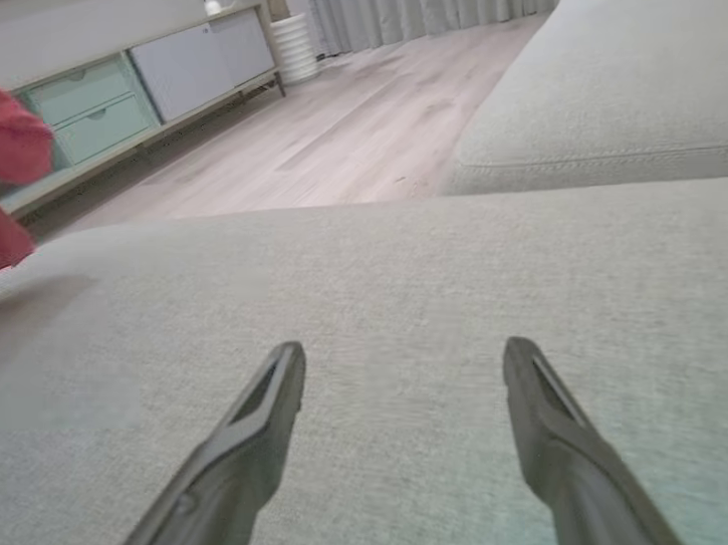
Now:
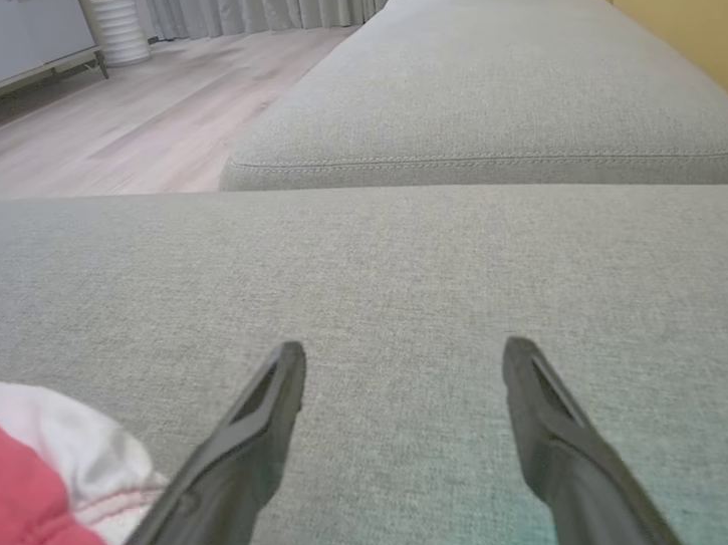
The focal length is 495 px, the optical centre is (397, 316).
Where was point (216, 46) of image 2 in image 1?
[378, 56]
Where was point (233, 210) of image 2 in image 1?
[523, 213]
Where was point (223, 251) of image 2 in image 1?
[548, 260]
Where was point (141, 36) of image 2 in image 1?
[311, 54]
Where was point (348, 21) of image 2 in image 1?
[507, 15]
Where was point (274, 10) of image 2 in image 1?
[432, 14]
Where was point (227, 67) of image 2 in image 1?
[390, 75]
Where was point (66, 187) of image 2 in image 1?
[260, 197]
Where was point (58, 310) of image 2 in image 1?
[394, 325]
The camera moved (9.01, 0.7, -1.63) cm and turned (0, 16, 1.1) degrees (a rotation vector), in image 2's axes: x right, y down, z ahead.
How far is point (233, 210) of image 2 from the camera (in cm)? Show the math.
In image 1: (523, 213)
Lens distortion: small
Corrected for the turn = (523, 213) rotated by (0, -16, -1.1) degrees = (380, 215)
Shift in x = 380 - 233 = 147 px
Pixels from centre = 380 - 397 = -17 px
Depth = (focal length * move right - pixels from centre * move ahead) / shift = (495 * 9.01 - (-17) * (-1.63)) / 147 = (4459.95 - 27.71) / 147 = 4432.24 / 147 = 30.2 cm
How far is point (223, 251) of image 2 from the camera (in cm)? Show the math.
In image 1: (548, 260)
Lens distortion: small
Corrected for the turn = (548, 260) rotated by (0, -16, -1.1) degrees = (404, 261)
Shift in x = 404 - 223 = 181 px
Pixels from centre = 404 - 397 = 7 px
Depth = (focal length * move right - pixels from centre * move ahead) / shift = (495 * 9.01 - 7 * (-1.63)) / 181 = (4459.95 - (-11.41)) / 181 = 4471.36 / 181 = 24.7 cm
